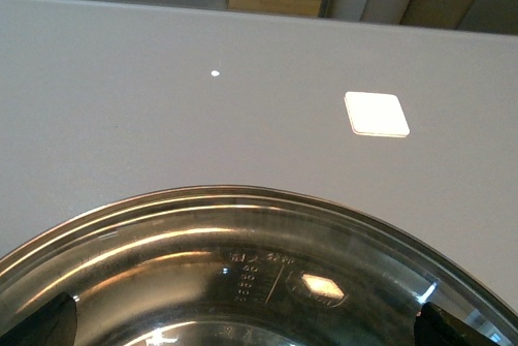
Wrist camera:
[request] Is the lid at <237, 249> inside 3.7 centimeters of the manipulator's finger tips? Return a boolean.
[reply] false
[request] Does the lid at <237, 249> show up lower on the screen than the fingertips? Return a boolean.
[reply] false
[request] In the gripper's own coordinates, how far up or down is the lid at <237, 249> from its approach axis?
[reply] down by 2.9 centimeters
